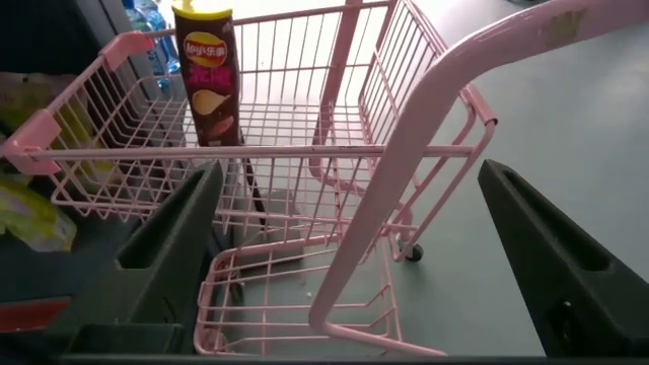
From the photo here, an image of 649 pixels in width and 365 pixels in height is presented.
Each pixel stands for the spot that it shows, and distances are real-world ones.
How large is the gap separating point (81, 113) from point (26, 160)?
14.1cm

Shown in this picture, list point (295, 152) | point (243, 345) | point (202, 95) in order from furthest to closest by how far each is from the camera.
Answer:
point (243, 345), point (202, 95), point (295, 152)

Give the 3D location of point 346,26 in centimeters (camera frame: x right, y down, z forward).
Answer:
(3.5, -23.0, 48.9)

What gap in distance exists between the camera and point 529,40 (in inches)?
6.54

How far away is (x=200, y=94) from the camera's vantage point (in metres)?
0.379

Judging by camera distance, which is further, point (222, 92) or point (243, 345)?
point (243, 345)

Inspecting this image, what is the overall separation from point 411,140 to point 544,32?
8.8 centimetres

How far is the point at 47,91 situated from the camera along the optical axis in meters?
0.409

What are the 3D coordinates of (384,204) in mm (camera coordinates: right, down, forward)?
(49, 17, 261)

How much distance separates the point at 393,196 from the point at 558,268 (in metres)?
0.176

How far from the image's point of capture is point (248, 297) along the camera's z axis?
817 millimetres

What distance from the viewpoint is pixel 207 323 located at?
698 mm

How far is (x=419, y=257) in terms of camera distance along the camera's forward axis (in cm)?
92.5

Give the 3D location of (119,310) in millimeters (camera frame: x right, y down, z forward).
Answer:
(-40, 26, 65)

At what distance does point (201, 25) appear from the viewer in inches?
12.80

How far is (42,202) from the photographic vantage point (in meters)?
0.388

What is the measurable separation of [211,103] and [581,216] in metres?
1.223

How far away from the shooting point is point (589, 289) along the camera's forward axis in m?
0.070

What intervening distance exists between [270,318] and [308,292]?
111mm

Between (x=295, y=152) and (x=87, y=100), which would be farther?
(x=87, y=100)

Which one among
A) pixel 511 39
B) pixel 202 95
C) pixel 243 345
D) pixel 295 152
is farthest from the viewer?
pixel 243 345

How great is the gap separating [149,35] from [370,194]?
0.392 meters

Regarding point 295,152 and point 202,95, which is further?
point 202,95
